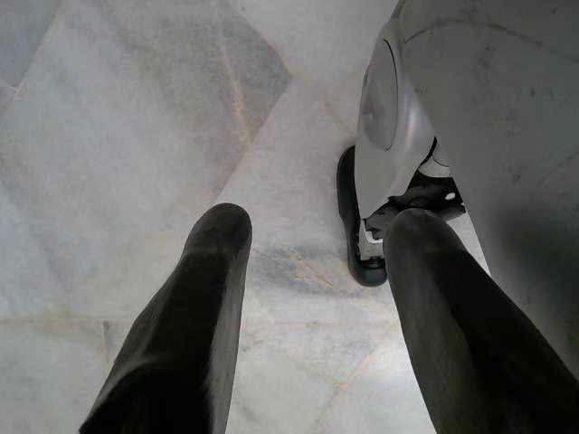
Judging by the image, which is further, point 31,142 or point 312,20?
point 31,142

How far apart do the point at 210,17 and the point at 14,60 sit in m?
0.294

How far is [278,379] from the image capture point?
579 millimetres

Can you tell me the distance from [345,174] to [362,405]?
1.196 ft

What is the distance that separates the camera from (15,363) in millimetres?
608

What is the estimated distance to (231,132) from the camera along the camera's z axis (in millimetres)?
527

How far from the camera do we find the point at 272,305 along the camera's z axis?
0.562 metres

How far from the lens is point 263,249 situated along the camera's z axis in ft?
1.808

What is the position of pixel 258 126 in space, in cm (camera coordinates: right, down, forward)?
(-4.8, -13.2, 52.3)

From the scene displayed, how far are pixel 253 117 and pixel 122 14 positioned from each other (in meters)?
0.234

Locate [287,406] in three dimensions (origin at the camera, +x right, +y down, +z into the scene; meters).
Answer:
(-0.008, 0.300, 0.586)

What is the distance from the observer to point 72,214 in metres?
0.562

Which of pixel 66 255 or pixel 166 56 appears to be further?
pixel 66 255

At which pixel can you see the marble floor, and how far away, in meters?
(137,136), 0.537 meters

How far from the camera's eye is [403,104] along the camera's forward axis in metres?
0.194

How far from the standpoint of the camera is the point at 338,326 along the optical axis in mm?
560

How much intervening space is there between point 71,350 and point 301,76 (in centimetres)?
56.4
